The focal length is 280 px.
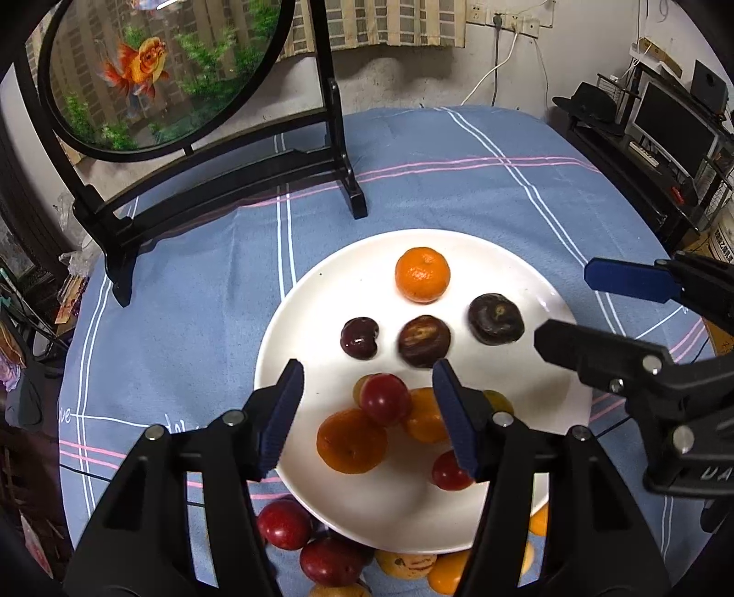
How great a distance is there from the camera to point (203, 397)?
203 millimetres

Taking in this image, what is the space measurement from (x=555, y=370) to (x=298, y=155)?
0.345m

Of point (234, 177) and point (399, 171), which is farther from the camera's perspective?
point (399, 171)

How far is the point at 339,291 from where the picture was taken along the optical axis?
237 mm

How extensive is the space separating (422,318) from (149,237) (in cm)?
36.6

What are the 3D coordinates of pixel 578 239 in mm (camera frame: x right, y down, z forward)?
(247, -60, 256)

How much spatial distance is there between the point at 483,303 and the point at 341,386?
0.415ft

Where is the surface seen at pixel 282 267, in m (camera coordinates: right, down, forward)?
(-0.086, -0.024, 0.279)

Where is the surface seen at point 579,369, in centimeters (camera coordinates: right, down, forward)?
(7.0, 2.6, 7.1)

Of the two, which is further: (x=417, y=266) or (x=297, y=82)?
(x=297, y=82)

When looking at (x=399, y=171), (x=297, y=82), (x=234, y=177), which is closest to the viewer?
(x=234, y=177)

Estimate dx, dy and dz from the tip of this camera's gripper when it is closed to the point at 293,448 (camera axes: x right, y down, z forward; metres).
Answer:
(-0.049, 0.072, 0.034)

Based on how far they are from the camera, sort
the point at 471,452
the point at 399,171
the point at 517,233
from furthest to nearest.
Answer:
the point at 399,171
the point at 517,233
the point at 471,452

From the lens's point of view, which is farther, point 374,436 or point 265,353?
point 265,353

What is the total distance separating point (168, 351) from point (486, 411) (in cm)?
28.3

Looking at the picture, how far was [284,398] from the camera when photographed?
91 mm

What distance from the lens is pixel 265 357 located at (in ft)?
0.629

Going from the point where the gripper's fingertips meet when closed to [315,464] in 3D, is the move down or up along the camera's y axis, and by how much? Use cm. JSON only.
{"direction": "down", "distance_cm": 8.3}

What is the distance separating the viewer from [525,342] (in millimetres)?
206

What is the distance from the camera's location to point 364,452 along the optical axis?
14.9cm

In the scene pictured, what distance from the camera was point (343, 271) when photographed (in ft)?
0.787

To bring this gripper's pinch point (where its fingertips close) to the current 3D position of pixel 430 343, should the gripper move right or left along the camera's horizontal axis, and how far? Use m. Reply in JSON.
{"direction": "right", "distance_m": 0.046}

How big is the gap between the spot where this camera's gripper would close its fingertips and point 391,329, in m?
0.097

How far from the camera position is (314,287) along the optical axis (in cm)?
22.9

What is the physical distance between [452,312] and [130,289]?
0.398 m

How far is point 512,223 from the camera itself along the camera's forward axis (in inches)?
10.89

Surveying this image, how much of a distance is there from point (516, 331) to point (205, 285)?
300 mm
